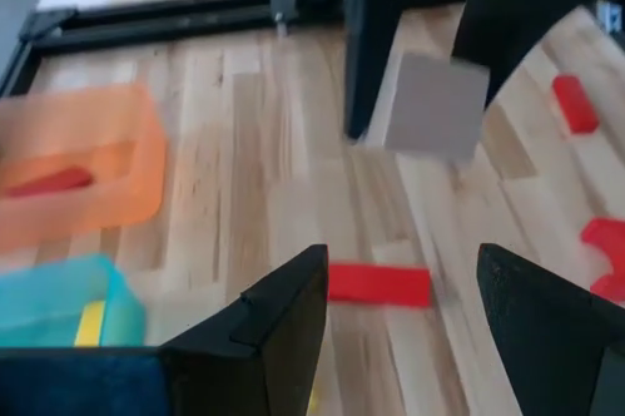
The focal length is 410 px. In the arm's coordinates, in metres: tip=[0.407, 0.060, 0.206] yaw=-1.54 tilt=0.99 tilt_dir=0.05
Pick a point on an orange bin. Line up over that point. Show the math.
Orange bin: pixel (89, 128)
Going straight down, the gripper lands at: (400, 407)
Error right in the picture ≈ -0.315 m
Error up in the picture ≈ 0.259 m
Picture right, in the arm's axes = (cos(yaw), sin(yaw)) = (cos(-1.54), sin(-1.54)) = (0.031, -1.000)
Picture up, in the arm's axes = (-sin(yaw), cos(yaw)) = (1.000, 0.031)
Move = error right × picture right + error up × picture up = -0.315 × (0.031, -1.000) + 0.259 × (1.000, 0.031) = (0.249, 0.323) m
New position = tip + move = (0.407, 0.060) + (0.249, 0.323) = (0.656, 0.383) m
Length of the move = √(0.249² + 0.323²) = 0.408 m
Lined up to begin with (within 0.02 m)? 0.408 ≥ 0.02, so no
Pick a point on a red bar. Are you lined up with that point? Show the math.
Red bar: pixel (362, 283)
Going straight down, the gripper lands at: (400, 407)
Error right in the picture ≈ -0.026 m
Error up in the picture ≈ 0.086 m
Picture right, in the arm's axes = (cos(yaw), sin(yaw)) = (cos(-1.54), sin(-1.54)) = (0.031, -1.000)
Picture up, in the arm's axes = (-sin(yaw), cos(yaw)) = (1.000, 0.031)
Move = error right × picture right + error up × picture up = -0.026 × (0.031, -1.000) + 0.086 × (1.000, 0.031) = (0.085, 0.029) m
New position = tip + move = (0.407, 0.060) + (0.085, 0.029) = (0.492, 0.089) m
Length of the move = √(0.085² + 0.029²) = 0.090 m
Lined up (within 0.02 m)? 0.090 ≥ 0.02, so no
